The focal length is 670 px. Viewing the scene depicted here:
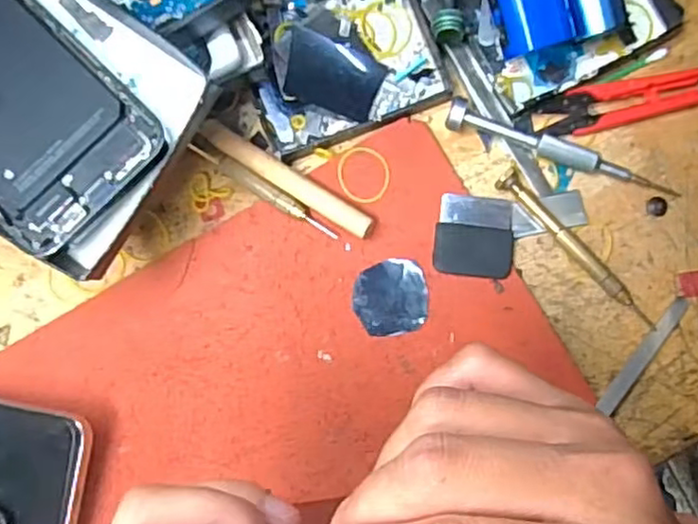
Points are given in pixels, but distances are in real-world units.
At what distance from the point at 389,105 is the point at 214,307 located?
0.14 m

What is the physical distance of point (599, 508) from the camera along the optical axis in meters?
0.15

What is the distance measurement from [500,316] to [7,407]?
9.20 inches

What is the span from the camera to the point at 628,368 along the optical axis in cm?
32.7

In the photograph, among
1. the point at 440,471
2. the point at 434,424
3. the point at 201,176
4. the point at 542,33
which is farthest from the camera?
the point at 201,176

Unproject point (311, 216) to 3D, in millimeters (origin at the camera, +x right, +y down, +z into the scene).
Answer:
(-18, -22, 346)

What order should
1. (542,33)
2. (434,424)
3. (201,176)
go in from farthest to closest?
(201,176) → (542,33) → (434,424)

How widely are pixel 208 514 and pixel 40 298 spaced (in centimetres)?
21.1

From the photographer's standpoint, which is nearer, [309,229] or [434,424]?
[434,424]

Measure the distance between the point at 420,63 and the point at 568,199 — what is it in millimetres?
106

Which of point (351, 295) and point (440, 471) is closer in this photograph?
point (440, 471)

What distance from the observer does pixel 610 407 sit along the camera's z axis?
0.32 m

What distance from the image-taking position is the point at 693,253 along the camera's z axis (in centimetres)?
33.3

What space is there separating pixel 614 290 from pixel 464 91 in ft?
0.42

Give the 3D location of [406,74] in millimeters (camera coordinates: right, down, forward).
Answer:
(32, -98, 362)

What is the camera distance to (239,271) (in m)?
0.35

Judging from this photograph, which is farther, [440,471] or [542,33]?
[542,33]

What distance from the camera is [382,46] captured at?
364mm

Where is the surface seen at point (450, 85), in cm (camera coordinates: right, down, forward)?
(5.4, -9.1, 35.6)

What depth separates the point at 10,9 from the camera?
31.6 cm

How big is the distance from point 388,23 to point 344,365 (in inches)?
7.14

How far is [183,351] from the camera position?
345 millimetres

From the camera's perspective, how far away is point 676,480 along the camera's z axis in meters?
0.84
